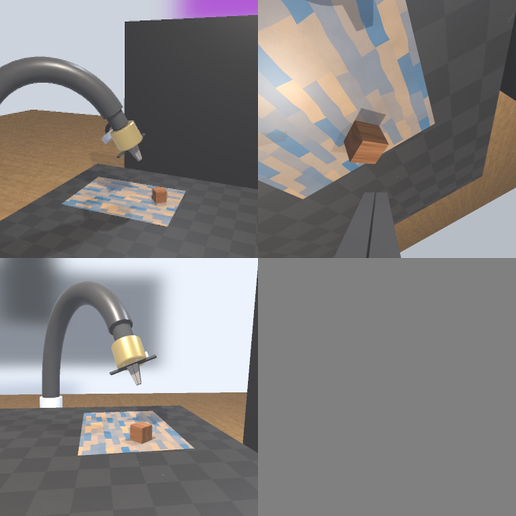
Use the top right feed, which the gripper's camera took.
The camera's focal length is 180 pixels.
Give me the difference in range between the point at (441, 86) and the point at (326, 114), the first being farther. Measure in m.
0.037
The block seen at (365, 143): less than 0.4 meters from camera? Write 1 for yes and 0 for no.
1
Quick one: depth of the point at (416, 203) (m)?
0.488
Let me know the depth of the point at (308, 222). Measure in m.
0.342
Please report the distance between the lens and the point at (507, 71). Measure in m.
0.642
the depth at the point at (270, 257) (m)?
0.378
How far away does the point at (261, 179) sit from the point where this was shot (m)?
0.228
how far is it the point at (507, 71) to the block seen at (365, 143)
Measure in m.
0.667
